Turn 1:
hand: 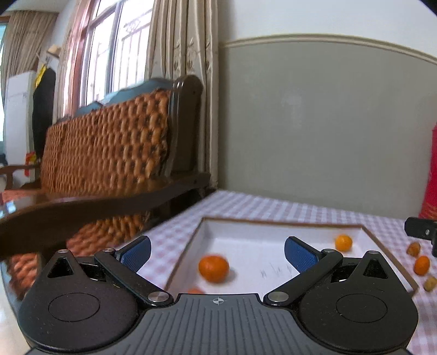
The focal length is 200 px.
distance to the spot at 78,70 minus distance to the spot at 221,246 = 92.0 centimetres.
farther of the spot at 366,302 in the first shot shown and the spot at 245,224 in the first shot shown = The spot at 245,224 in the first shot shown.
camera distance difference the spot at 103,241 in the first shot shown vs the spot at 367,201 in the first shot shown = 10.3 centimetres.
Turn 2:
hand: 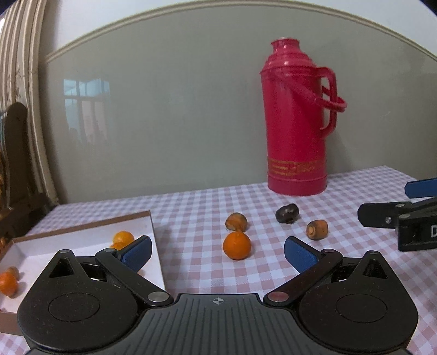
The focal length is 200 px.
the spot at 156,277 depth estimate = 24.1 centimetres.
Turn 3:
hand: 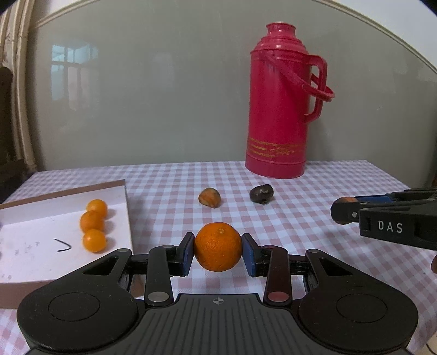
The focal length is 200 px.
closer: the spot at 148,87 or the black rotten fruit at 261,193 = The black rotten fruit at 261,193.
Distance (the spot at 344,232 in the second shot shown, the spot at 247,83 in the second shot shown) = 42.5 centimetres.
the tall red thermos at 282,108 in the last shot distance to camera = 38.5 centimetres.
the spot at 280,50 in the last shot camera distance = 33.2 centimetres.
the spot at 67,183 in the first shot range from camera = 88.6 centimetres.
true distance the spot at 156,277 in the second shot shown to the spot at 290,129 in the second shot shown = 37.0 centimetres.
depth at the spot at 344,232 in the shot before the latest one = 28.0 centimetres.
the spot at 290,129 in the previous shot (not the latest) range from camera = 39.7 centimetres.
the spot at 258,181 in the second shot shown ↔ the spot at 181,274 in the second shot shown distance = 38.9 centimetres.
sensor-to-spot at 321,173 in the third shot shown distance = 47.9 centimetres.
